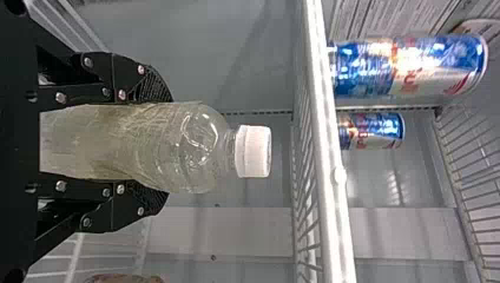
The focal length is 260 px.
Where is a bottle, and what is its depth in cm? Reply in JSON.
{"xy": [169, 145], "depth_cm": 13.5}
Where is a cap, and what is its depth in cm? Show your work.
Location: (252, 143)
Edge pixels: (252, 126), (252, 177)
Apparent span = 177 - 126 = 51 px
Actual span ≈ 2.9 cm
Depth = focal length × actual span / apparent span = 260 × 2.9 / 51 = 14.8 cm
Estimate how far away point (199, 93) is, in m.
0.479
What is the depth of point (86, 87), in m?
0.115
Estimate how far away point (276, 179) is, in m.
0.514
